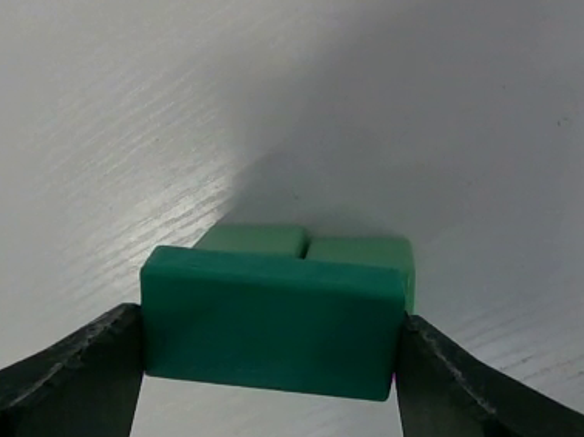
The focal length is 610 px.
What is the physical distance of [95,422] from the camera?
0.112 metres

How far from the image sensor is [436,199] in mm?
178

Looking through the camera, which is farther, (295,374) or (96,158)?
(96,158)

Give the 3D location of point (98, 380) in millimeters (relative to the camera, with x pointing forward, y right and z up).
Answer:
(113, -37, -31)

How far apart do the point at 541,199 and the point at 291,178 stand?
73mm

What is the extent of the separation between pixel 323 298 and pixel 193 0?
0.311 feet

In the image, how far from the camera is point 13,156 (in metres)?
0.193

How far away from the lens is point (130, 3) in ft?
0.580

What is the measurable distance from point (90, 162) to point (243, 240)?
55mm

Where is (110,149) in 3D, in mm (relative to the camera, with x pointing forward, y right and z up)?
(188, -56, 21)

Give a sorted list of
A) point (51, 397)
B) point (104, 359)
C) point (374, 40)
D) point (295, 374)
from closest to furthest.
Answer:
point (51, 397)
point (104, 359)
point (295, 374)
point (374, 40)

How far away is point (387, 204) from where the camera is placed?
18.1 cm

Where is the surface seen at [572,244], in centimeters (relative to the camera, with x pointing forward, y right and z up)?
(17.6, 8.2, -0.8)

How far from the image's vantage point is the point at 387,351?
0.451 feet

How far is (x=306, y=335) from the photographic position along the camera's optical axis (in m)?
0.139

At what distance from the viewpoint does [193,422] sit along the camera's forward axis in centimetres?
20.8

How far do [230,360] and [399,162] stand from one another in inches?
2.98

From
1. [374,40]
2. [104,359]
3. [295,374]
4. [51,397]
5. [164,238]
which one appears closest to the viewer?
[51,397]

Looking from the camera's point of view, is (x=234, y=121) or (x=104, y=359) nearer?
(x=104, y=359)

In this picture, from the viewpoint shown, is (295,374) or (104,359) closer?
(104,359)

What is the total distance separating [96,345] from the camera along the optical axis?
0.114 metres

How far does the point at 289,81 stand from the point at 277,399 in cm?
10.3

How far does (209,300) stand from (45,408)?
53 mm
